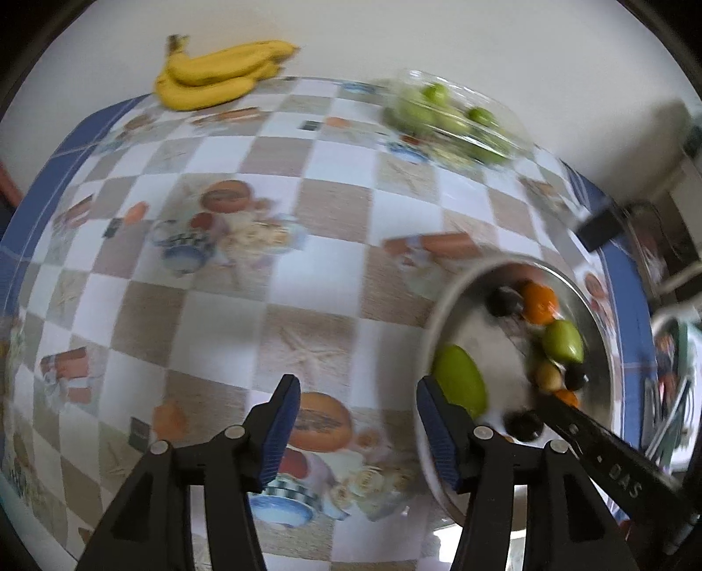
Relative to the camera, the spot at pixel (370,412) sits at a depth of seventeen centimetres.
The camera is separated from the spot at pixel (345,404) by seventeen centimetres.
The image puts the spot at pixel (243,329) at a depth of eighteen centimetres.
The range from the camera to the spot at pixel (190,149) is twenty-two centimetres.
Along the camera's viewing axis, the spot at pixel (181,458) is six centimetres out.
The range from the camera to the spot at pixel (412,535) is fourteen centimetres.
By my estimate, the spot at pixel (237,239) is twenty centimetres from the camera.
